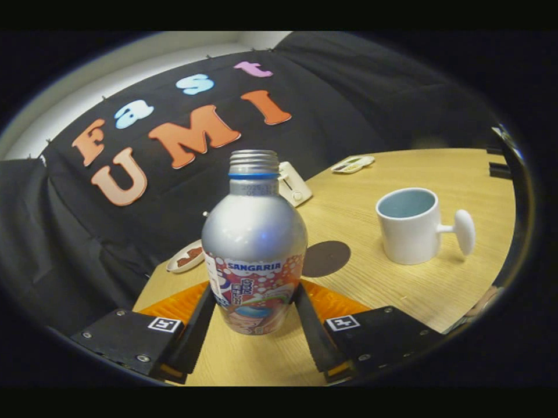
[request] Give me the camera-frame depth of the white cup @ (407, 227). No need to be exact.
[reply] 15 cm.
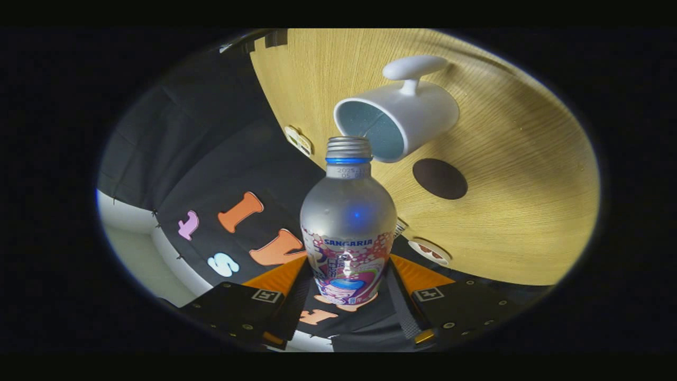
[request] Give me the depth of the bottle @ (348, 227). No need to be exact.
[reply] 9 cm.
